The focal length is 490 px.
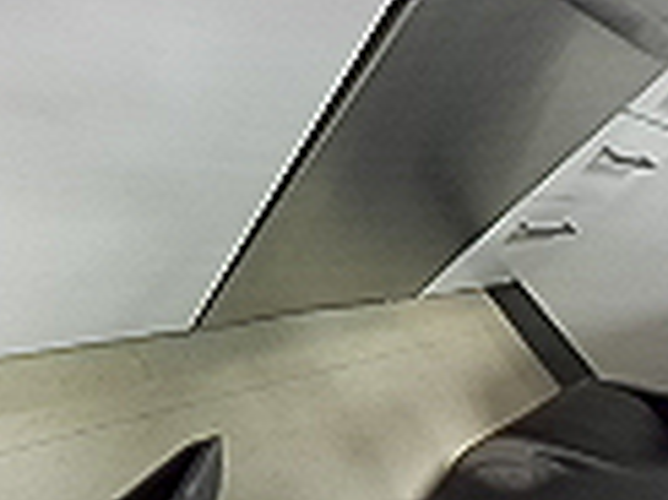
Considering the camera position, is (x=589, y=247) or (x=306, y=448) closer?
(x=306, y=448)

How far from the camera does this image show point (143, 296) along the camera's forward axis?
0.700 metres

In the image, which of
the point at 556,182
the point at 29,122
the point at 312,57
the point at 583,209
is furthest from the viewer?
the point at 583,209

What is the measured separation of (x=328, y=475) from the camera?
35.91 inches

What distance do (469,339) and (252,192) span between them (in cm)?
100.9

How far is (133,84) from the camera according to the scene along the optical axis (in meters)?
0.424

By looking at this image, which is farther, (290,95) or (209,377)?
(209,377)

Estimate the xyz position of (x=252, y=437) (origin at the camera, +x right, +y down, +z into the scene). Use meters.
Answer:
(-0.146, 0.336, 0.877)

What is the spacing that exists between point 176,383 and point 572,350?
3.815 feet

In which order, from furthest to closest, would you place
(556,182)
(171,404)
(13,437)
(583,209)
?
(583,209), (556,182), (171,404), (13,437)

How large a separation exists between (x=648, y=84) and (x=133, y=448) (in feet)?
3.411

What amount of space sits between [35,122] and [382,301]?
91.3 centimetres

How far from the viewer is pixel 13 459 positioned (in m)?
0.659

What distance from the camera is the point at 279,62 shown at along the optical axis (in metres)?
0.472

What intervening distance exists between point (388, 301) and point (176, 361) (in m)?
0.543

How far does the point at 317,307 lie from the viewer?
41.40 inches

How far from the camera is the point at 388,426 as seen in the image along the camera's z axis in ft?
3.491

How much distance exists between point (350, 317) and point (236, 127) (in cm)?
78.8

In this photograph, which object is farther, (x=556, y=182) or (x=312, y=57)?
(x=556, y=182)

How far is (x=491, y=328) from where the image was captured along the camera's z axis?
5.061 feet

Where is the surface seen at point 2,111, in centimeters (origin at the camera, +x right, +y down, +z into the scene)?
(-27.4, -11.5, 38.8)

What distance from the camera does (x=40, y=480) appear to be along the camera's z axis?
66.0cm

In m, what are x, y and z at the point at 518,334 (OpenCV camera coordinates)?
(0.575, 0.264, 1.606)
